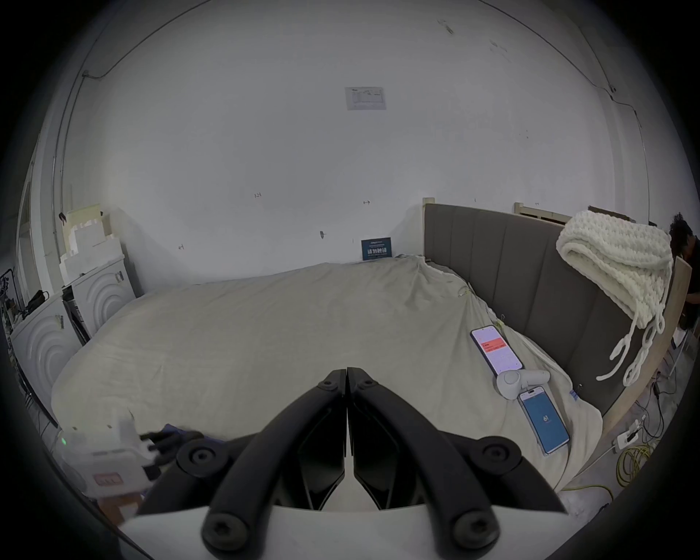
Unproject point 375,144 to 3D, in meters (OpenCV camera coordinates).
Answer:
(0.140, -0.761, 0.994)

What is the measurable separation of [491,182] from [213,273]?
197.7cm

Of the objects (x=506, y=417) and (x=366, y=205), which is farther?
(x=366, y=205)

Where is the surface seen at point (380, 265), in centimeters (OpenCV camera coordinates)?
(15.3, -7.4, 104.3)

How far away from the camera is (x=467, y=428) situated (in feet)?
0.877

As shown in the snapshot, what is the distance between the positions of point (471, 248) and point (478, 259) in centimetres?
5.5

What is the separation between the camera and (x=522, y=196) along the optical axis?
1.143 meters

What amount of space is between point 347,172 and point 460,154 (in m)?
0.737

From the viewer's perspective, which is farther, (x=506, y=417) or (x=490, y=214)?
(x=490, y=214)

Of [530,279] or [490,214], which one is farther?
[490,214]

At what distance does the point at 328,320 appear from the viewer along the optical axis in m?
0.641

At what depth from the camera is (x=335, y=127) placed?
0.939 metres

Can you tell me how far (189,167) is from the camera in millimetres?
905

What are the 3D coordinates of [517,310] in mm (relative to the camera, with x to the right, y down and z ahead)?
(454, 82, 438)

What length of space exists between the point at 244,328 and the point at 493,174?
5.491 feet

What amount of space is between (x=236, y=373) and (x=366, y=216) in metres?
1.002

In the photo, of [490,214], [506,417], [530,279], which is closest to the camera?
[506,417]

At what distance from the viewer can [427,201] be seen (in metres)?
1.055

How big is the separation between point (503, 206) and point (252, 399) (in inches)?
68.45

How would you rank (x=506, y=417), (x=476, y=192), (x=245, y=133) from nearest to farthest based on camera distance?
(x=506, y=417) → (x=245, y=133) → (x=476, y=192)

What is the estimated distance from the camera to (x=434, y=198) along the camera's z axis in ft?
3.436

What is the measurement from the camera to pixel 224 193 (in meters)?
1.006

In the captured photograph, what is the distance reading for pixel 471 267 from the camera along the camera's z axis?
2.186 ft
